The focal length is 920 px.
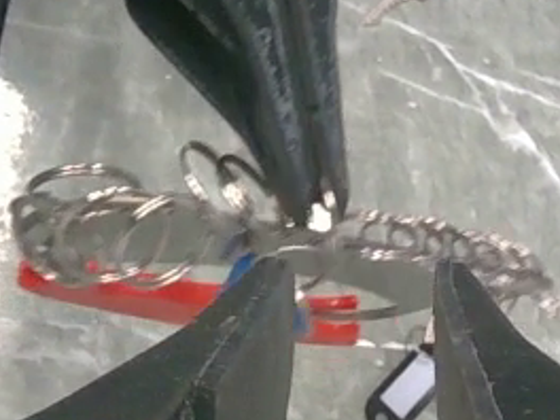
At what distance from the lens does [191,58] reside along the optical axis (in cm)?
22.6

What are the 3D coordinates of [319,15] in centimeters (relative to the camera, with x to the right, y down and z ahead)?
(0.9, -4.1, 19.4)

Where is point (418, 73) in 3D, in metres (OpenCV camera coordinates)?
(0.074, -0.072, 0.475)

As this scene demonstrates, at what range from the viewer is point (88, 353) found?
0.419 m

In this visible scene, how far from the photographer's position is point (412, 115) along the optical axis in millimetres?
467

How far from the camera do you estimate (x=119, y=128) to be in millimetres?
453

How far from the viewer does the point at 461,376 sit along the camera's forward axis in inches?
3.84

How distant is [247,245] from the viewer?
0.665ft

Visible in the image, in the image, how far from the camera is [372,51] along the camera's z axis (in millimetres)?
477

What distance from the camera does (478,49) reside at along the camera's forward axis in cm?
48.3

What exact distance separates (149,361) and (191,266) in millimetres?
96

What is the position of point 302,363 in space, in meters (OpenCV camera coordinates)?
(0.011, 0.069, 0.424)

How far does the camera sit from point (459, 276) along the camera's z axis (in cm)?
13.2
